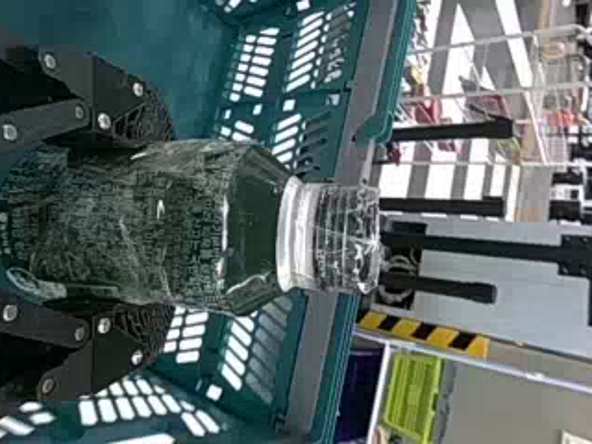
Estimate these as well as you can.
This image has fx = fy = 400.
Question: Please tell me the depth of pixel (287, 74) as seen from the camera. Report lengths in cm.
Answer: Seen from the camera, pixel (287, 74) lies at a depth of 42.4 centimetres.

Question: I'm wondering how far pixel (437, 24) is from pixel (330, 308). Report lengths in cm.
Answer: Taking depth into account, pixel (330, 308) and pixel (437, 24) are 316.0 centimetres apart.

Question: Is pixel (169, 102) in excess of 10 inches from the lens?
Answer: yes

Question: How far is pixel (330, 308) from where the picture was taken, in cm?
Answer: Seen from the camera, pixel (330, 308) lies at a depth of 31.9 centimetres.

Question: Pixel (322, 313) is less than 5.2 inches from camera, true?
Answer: no

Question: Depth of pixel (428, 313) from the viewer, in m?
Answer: From the viewpoint of this photo, pixel (428, 313) is 1.978 metres away.

